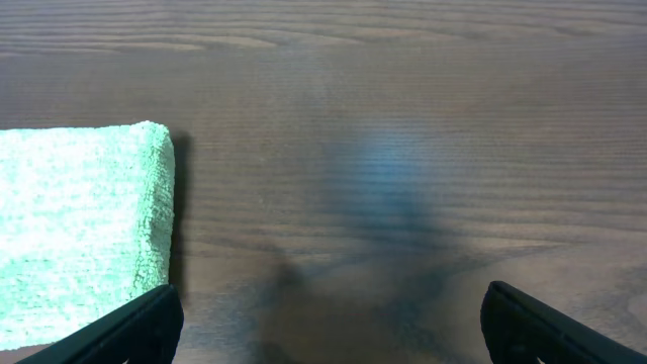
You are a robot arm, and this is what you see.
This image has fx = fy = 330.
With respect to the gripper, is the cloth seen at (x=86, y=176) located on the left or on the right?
That's left.

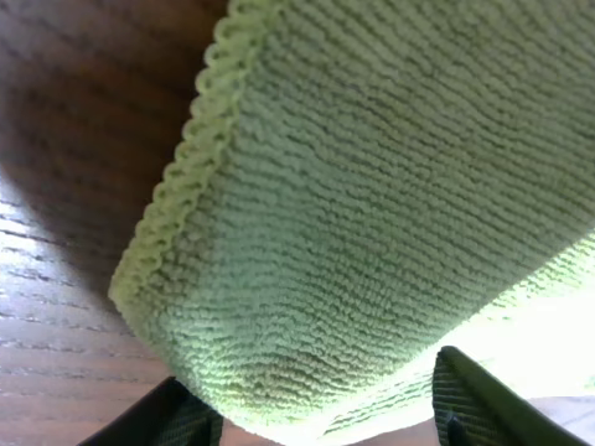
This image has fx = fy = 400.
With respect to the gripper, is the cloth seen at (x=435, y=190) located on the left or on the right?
That's right.

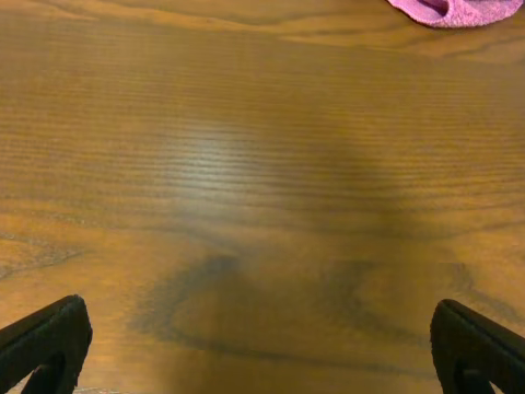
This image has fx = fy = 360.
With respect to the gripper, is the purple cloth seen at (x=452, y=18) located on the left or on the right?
That's right.

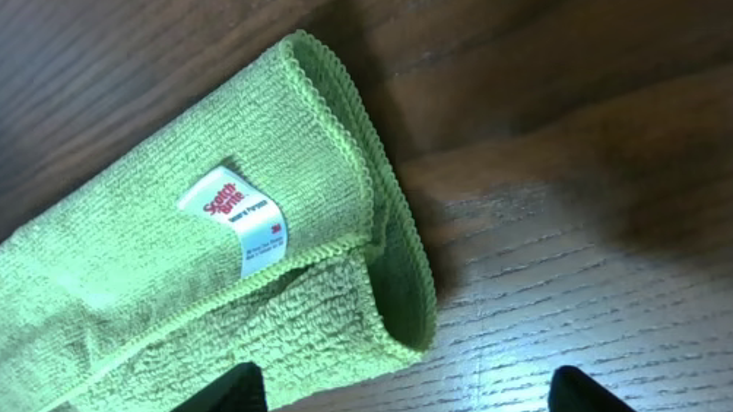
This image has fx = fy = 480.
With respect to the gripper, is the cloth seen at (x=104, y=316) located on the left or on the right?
That's left.

